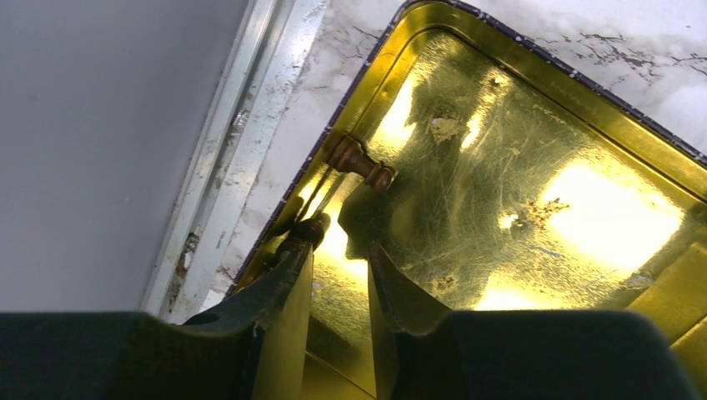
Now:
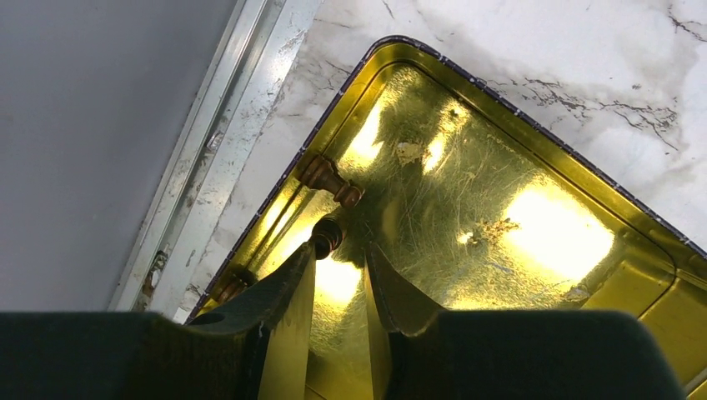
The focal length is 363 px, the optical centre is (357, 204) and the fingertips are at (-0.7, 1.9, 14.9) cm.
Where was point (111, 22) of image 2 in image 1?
out of view
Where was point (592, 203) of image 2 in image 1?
[659, 178]
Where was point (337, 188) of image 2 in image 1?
[367, 171]
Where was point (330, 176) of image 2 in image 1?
[359, 157]
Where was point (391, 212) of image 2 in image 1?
[426, 194]
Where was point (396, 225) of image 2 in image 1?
[432, 208]
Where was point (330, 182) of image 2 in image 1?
[360, 165]
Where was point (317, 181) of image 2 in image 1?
[345, 163]
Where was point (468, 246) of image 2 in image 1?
[512, 229]
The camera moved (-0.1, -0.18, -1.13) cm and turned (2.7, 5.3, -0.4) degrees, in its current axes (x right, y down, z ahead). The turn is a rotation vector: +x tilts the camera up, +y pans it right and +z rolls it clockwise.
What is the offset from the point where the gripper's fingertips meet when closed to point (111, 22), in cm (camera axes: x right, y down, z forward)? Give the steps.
In image 1: out of view, so can't triangulate
Depth by eye ~ 14.2 cm
Right of the camera ~ -9.8 cm
Down from the camera ~ -7.2 cm
Offset = (right, down, depth) - fingertips = (-9.8, -7.2, 14.2) - (-0.7, 1.9, 14.9) = (-9.1, -9.1, -0.7) cm
Between the fingers? no
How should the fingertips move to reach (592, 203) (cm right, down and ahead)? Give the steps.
In image 1: (659, 178)
Lens distortion: small
With the camera's turn undone = (659, 178) rotated by (-2.7, -5.3, 0.4) degrees = (606, 198)
Shift in x = 606 - 592 = 14 px
Pixels from centre = 606 - 357 = 249 px
Depth = (focal length * move right - pixels from centre * move ahead) / shift = (363 * (-0.1) - 249 * (-1.13)) / 14 = (-36.3 - (-281.37)) / 14 = 245.07 / 14 = 17.5 cm
Right of the camera ~ 11.5 cm
Down from the camera ~ 0.0 cm
Offset = (right, down, depth) - fingertips = (11.5, 0.0, 17.5) - (-0.7, 1.9, 14.9) = (12.2, -1.9, 2.6) cm
Between the fingers? no
